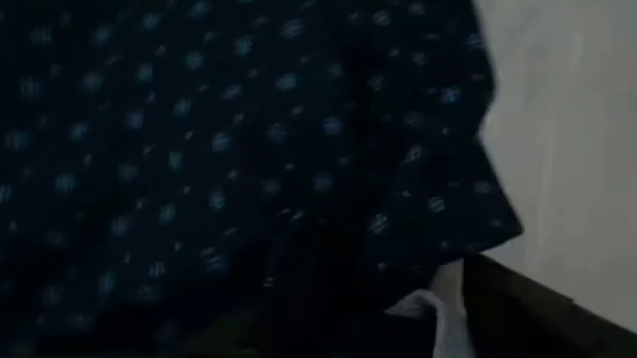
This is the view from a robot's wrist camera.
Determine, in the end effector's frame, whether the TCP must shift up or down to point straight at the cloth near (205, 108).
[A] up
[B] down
A
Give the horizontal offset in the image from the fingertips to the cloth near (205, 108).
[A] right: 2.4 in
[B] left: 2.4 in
B
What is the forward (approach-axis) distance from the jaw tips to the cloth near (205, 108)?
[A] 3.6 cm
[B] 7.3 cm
A
